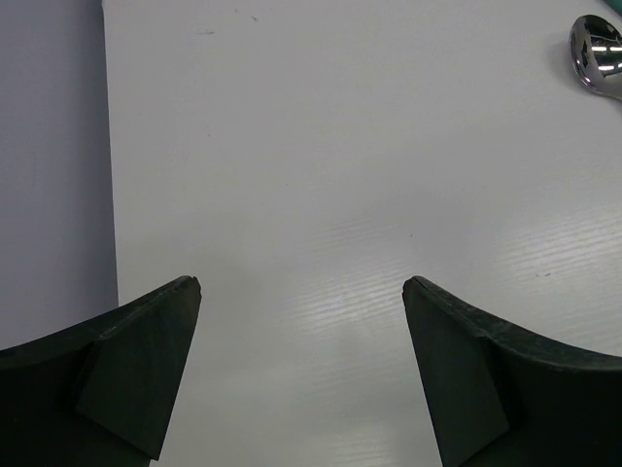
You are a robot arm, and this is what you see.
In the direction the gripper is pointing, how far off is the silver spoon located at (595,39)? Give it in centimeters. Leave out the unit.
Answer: 21.0
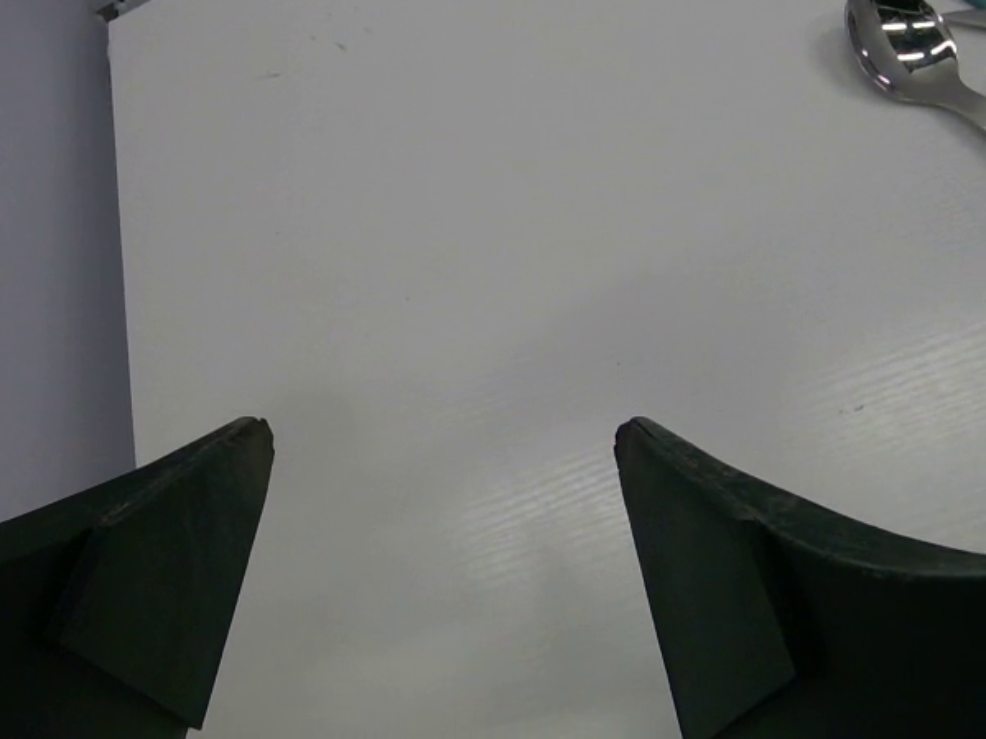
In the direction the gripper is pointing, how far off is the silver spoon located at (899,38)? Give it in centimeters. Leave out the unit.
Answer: 20.9
